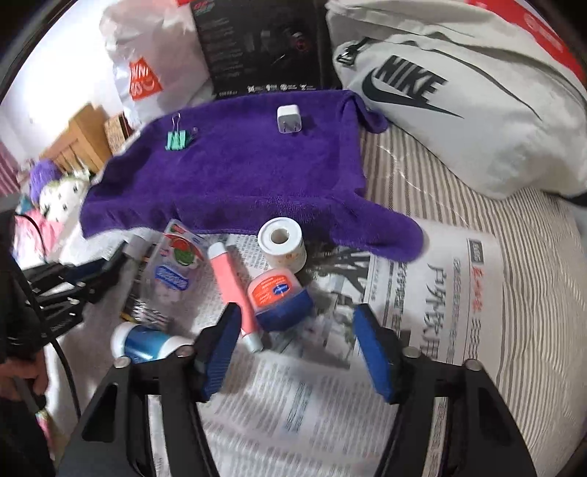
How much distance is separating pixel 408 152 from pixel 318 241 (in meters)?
0.161

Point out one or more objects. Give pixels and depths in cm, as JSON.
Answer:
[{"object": "small orange-and-blue jar", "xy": [279, 297], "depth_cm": 13.2}, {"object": "pink tube", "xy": [231, 283], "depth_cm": 15.0}, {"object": "Nike bag", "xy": [458, 110], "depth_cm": 14.0}]

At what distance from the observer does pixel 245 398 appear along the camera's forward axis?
0.117 metres

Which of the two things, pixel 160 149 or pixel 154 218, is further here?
pixel 160 149

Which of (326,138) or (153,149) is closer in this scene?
(326,138)

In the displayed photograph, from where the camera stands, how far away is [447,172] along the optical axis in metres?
0.199

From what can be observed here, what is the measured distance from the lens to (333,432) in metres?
0.099

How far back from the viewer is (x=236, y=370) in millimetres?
128

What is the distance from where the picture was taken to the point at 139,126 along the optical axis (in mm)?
357

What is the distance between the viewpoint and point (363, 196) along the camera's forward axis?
14.2 centimetres

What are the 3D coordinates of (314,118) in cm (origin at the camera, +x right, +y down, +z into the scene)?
(2.1, -16.7, 25.2)

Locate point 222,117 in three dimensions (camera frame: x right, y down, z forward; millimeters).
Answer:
(-112, -197, 280)

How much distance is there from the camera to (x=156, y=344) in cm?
10.9

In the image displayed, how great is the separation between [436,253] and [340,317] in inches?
3.42

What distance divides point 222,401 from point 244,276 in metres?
0.093

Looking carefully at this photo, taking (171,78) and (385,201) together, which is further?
(171,78)

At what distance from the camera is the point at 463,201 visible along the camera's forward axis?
0.581 feet

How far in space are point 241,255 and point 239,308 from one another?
0.230 feet
